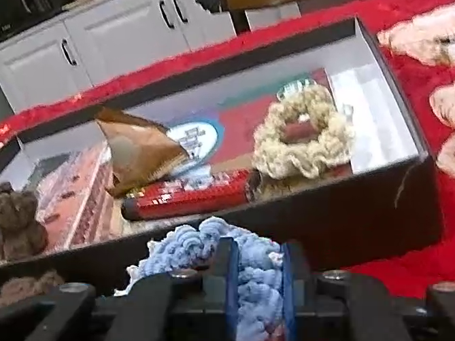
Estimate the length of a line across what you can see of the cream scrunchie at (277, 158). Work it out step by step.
Actual size ≈ 5.7 cm
Edges: (252, 161), (343, 116)
Apparent size = √((343 - 252)² + (161 - 116)²) = 102 px
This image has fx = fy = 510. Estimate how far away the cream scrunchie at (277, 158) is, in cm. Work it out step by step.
Depth = focal length × actual size / apparent size = 510 × 5.7 / 102 = 28.5 cm
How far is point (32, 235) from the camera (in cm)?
28.8
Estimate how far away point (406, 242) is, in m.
0.20
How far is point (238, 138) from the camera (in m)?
0.34
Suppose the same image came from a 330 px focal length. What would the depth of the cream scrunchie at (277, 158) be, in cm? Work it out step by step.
Depth = focal length × actual size / apparent size = 330 × 5.7 / 102 = 18.4 cm
